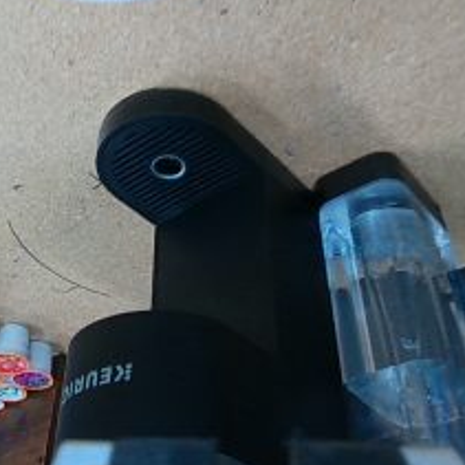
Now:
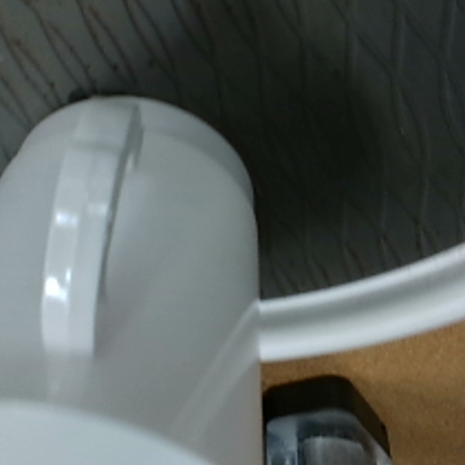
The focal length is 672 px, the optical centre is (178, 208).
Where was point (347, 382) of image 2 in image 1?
[393, 157]
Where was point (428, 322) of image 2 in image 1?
out of view
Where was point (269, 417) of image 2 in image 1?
[321, 202]
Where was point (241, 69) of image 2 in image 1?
out of view
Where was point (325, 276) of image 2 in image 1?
out of view
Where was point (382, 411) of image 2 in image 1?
[433, 187]
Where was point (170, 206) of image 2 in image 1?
out of view
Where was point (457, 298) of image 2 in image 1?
out of view
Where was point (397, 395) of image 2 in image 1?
[446, 165]
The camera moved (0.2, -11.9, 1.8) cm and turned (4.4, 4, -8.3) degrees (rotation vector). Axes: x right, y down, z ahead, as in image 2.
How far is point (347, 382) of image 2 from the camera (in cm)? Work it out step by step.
Match in image 1: (393, 157)
Lens distortion: small
With the camera's turn undone = (393, 157) rotated by (-4.4, -4, 8.3) degrees = (344, 237)
Parallax in y = 237 - 382 = -145 px
Pixels from centre = 237 - 208 = 29 px
Depth = (focal length * move down - pixels from centre * move ahead) / parallax = (672 * (-11.9) - 29 * 1.8) / (-145) = (-7996.8 - 52.2) / (-145) = -8049 / (-145) = 55.5 cm
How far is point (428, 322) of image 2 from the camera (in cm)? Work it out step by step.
Match in image 1: out of view, so can't triangulate
Estimated depth ~ 18.4 cm
